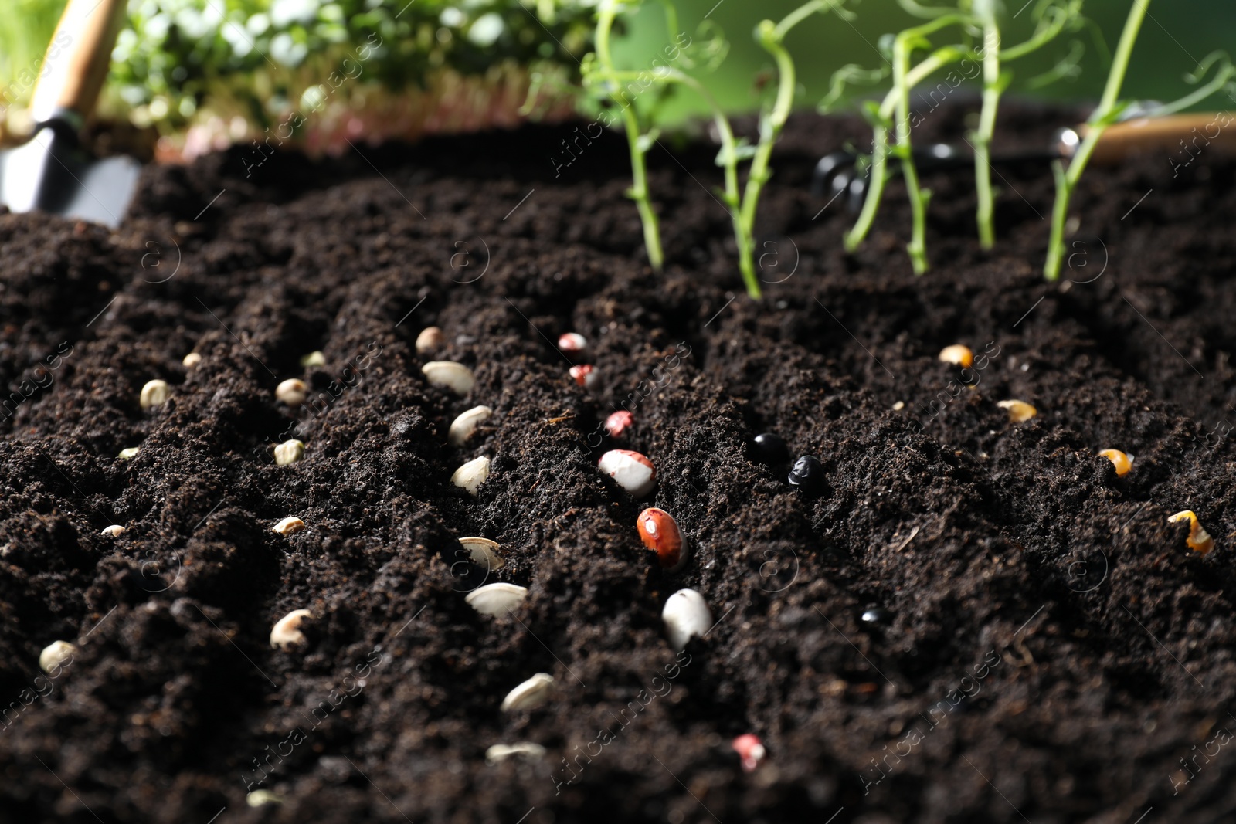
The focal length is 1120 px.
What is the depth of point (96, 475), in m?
0.315
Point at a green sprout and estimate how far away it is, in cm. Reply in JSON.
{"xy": [901, 127], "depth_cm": 41.2}
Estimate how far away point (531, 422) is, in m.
0.325
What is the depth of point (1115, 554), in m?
0.284
